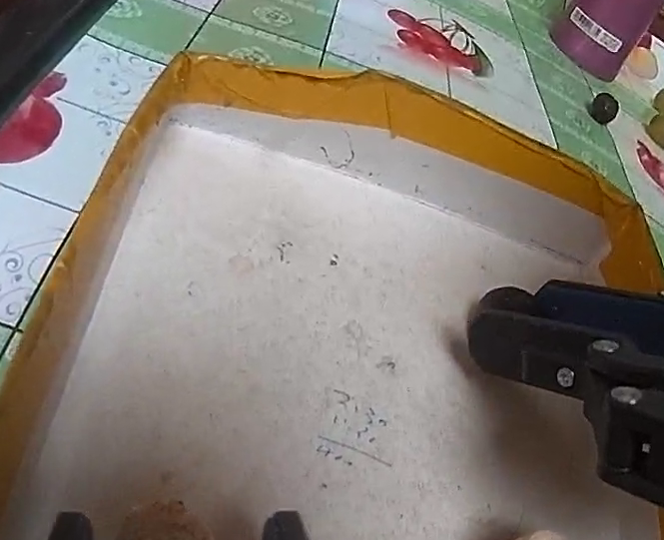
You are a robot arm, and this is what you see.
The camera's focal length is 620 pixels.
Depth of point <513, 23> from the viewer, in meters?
That's 0.446 m.
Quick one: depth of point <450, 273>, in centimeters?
I'd estimate 21.7 cm.
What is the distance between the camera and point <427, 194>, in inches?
It's about 9.1 in away.
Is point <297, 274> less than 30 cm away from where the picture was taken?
Yes
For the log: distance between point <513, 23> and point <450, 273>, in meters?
It comes to 0.321 m.
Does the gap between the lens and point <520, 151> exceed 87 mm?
Yes
